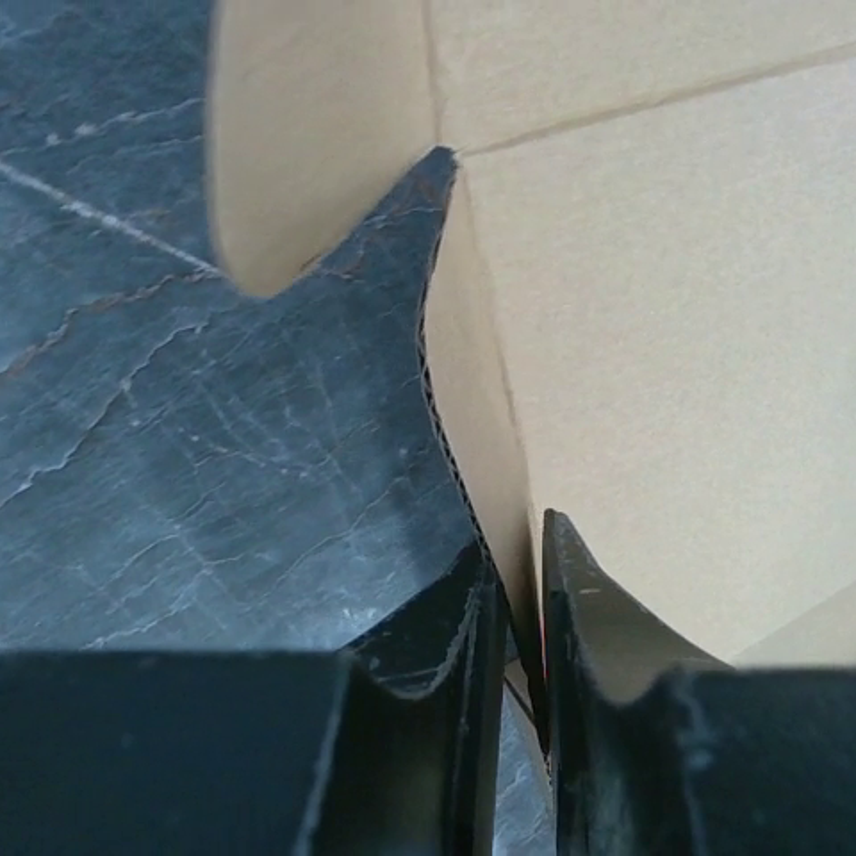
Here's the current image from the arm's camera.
[request] How much more must the gripper move forward for its fingers to be level with the paper box at pixel column 760, row 302, in m? A rough figure will do.
[reply] ~0.09 m
[request] sideways move needed to align with the paper box at pixel column 760, row 302, in m? A rough figure will do.
[reply] 0.07 m right
